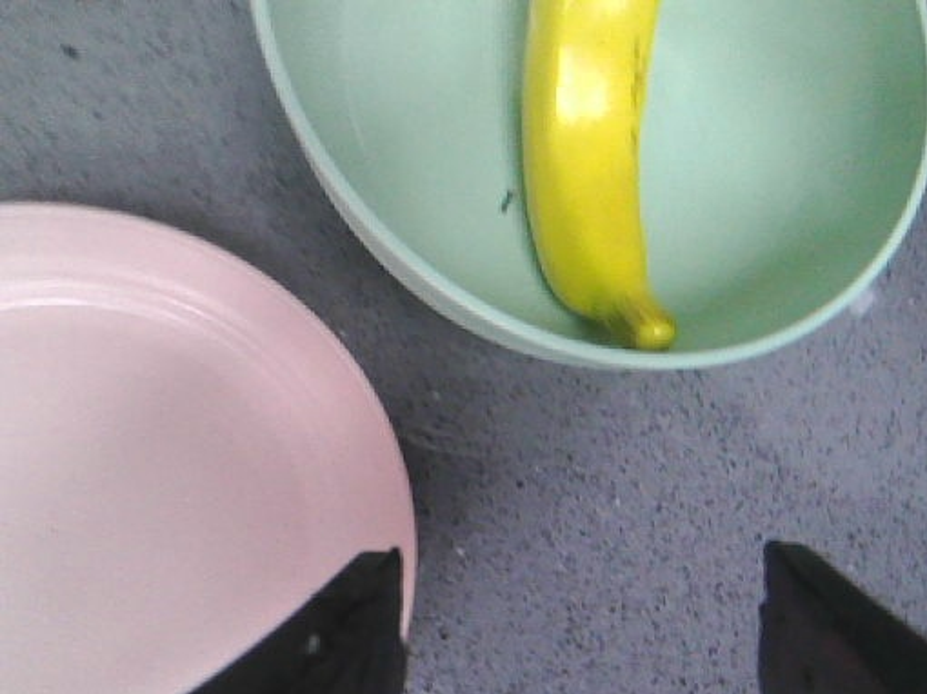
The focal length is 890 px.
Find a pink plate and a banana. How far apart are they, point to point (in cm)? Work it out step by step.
Pink plate: at (200, 453), depth ≈ 26.8 cm
Banana: at (588, 46), depth ≈ 27.8 cm
Difference in the image plane ≈ 17.0 cm
Depth difference = 27.8 - 26.8 = 1.0 cm
Straight-line distance = sqrt(difference in the image plane^2 + depth difference^2) = sqrt(17.0^2 + 1.0^2) = 17.0 cm
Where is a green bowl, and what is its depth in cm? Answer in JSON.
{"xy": [789, 128], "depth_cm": 31.0}
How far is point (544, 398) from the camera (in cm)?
31.3
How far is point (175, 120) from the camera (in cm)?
28.7
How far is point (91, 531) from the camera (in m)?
0.257
